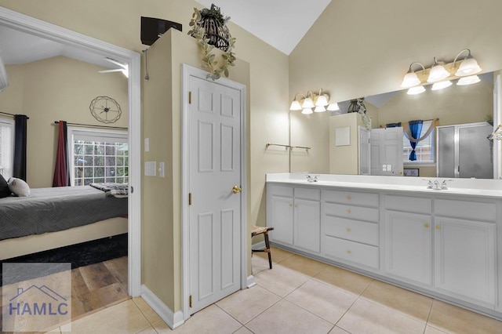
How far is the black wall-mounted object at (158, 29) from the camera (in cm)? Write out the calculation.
Endpoints: (140, 25), (182, 30)
True span ≈ 35.4 cm
Span in the image = √((182 − 140)² + (30 − 25)²) = 42 px
Focal length ≈ 230 px
Depth = focal length × true span ÷ span in the image = 230 × 35.4 ÷ 42 = 193.9 cm
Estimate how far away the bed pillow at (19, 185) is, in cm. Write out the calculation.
Endpoints: (8, 186), (29, 187)
True span ≈ 27.4 cm
Span in the image = √((29 − 8)² + (187 − 186)²) = 21 px
Depth = focal length × true span ÷ span in the image = 230 × 27.4 ÷ 21 = 300.1 cm
